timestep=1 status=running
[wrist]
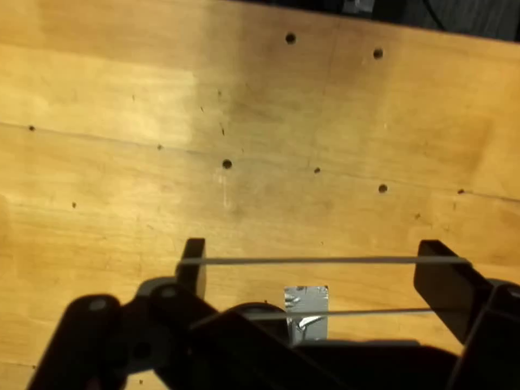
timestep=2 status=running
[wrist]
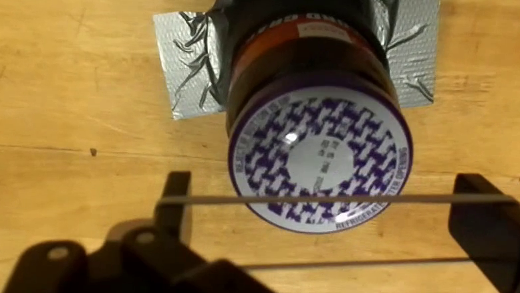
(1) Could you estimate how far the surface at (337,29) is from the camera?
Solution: Around 7.8 inches.
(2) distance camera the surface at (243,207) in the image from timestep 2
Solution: It's roughly 13.7 inches from the lens.
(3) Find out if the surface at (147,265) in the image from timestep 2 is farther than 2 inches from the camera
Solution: yes
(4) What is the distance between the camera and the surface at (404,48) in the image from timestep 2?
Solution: That's 11.3 inches.
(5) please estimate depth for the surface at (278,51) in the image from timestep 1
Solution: Somewhere near 13.7 inches.
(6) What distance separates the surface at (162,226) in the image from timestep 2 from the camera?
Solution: It's 4.9 inches away.
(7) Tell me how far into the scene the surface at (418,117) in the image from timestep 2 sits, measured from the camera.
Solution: 12.3 inches or so.
